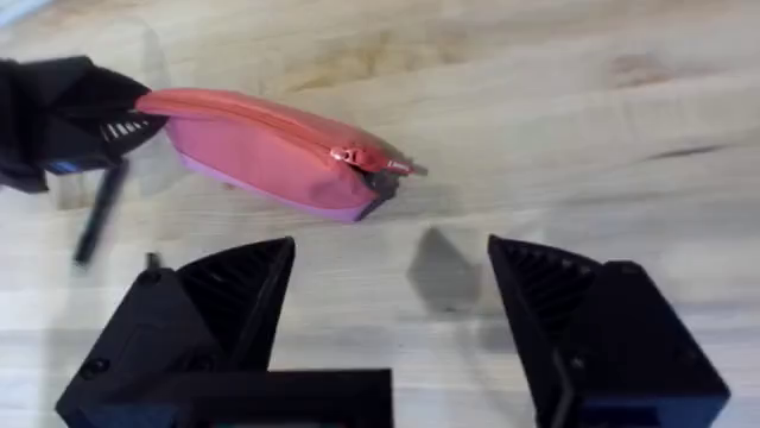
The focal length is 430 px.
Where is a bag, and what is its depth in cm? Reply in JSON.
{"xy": [273, 149], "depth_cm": 34.6}
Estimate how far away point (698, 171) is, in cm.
32.7
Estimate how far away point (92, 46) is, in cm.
51.8
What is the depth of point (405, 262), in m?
0.387
